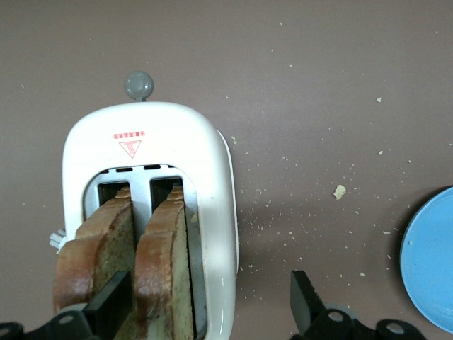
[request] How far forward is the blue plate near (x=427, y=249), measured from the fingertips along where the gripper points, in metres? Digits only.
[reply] 0.191
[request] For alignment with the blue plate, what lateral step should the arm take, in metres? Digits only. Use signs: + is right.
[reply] 0.272
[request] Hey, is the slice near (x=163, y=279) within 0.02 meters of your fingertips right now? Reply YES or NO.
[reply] NO
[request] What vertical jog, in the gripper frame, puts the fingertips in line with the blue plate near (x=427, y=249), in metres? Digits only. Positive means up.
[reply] -0.056
